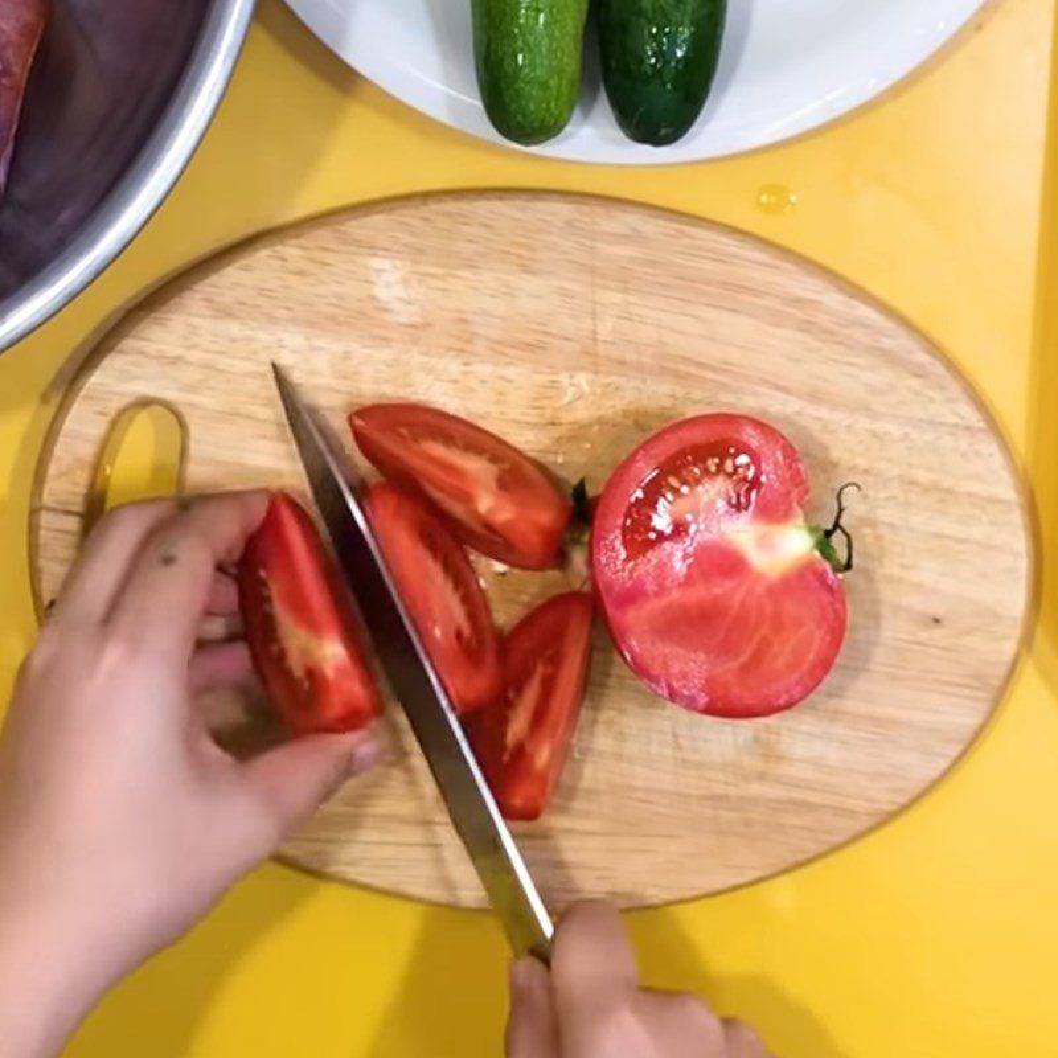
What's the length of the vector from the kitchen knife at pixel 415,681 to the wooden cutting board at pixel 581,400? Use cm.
Around 9.2 cm.

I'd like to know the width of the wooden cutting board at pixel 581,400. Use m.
Around 0.206 m.

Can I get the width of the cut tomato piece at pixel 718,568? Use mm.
Around 81 mm.

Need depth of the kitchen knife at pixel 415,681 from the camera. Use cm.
Around 65.0 cm.

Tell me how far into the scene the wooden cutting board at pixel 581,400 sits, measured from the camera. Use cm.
Around 67.1 cm.

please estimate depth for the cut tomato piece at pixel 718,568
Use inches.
Around 25.3 in.

